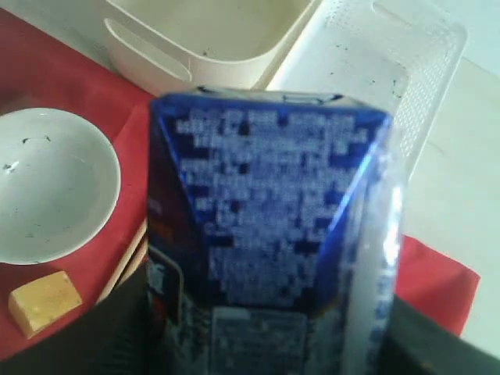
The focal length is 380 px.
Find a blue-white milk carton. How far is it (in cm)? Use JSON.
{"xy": [266, 188], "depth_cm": 6.5}
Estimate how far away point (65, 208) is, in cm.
35.4
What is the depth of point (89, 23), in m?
0.423
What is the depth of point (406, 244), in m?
0.400
